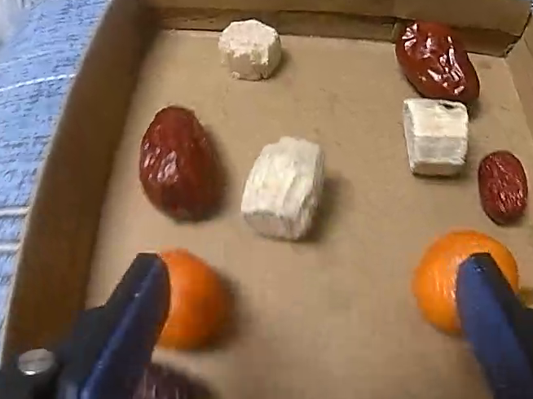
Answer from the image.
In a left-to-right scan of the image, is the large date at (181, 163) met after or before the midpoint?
Before.
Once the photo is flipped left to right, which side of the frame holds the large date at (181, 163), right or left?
Right.
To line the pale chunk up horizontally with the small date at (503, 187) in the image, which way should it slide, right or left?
Right.
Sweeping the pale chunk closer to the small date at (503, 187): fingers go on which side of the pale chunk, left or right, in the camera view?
Left.
